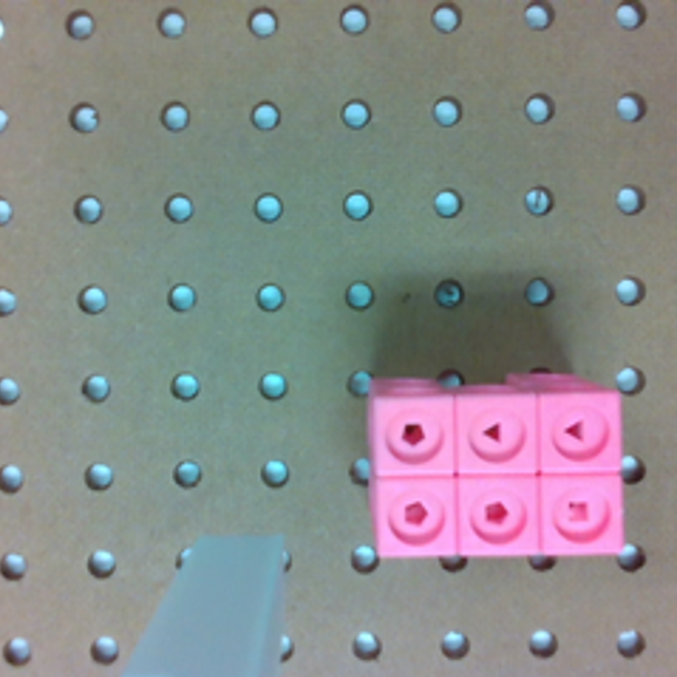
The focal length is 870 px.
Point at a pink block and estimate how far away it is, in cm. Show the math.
Pixel: (579, 502)
Edges: (542, 514), (621, 514)
Span in the image = 621 - 542 = 79 px
Actual span: about 1.9 cm
Distance from the camera = focal length * actual span / span in the image = 870 * 1.9 / 79 = 20.9 cm
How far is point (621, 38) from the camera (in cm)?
24.0
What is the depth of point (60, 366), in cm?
24.7
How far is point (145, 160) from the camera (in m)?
0.243
